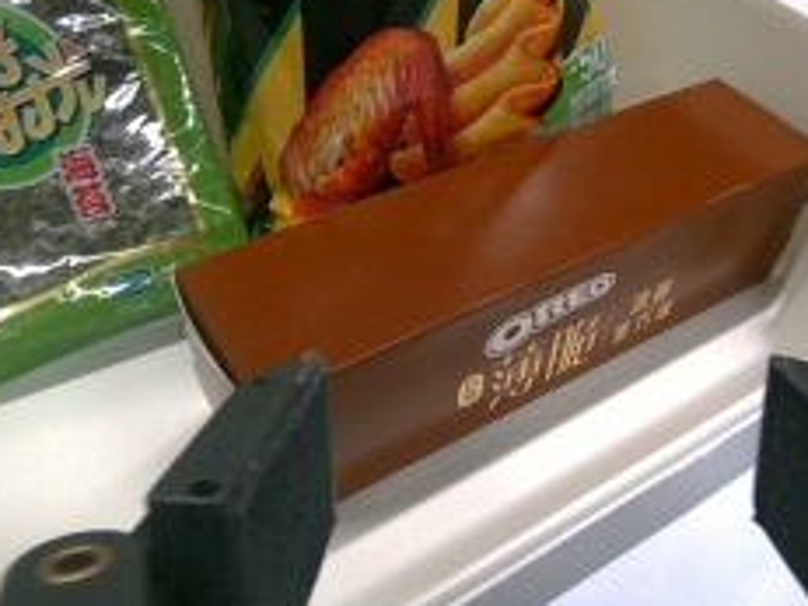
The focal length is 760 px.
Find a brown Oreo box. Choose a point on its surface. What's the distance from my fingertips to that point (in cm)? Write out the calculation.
Where the fingertips would meet: at (535, 418), depth ≈ 11.4 cm
Brown Oreo box: at (487, 278), depth ≈ 18.0 cm
Ahead = object depth - fingertip depth = 18.0 - 11.4 = 6.6 cm
Right of the fingertips ≈ -0.5 cm
Down from the fingertips ≈ -2.9 cm
Distance = √(ahead² + right² + down²) = √(6.6² + (-0.5)² + (-2.9)²) = 7.2 cm
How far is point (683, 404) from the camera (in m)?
0.227
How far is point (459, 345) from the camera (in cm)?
18.0
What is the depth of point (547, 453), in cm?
21.3
